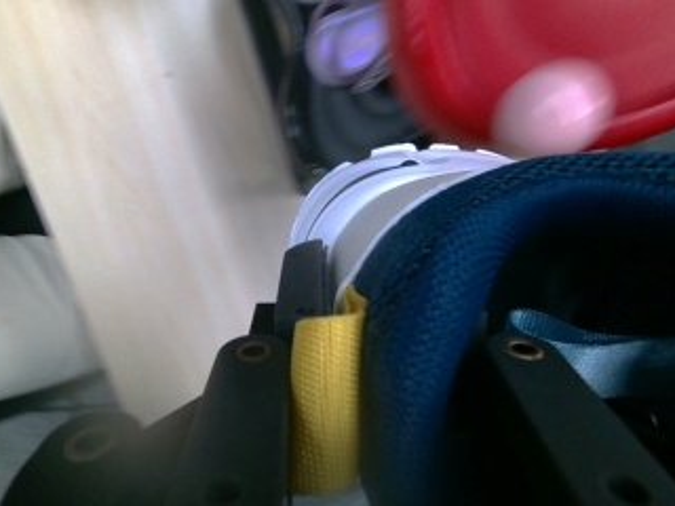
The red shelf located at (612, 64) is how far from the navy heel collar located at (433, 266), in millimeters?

Estimated: 148 mm.

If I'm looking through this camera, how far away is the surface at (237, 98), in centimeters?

I'd say 44.8 cm.

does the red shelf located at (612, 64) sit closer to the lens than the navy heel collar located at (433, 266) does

No.

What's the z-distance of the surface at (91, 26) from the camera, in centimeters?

Roughly 40.8 cm from the viewpoint.

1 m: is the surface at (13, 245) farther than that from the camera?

No.

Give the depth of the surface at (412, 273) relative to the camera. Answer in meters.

Around 0.076 m.

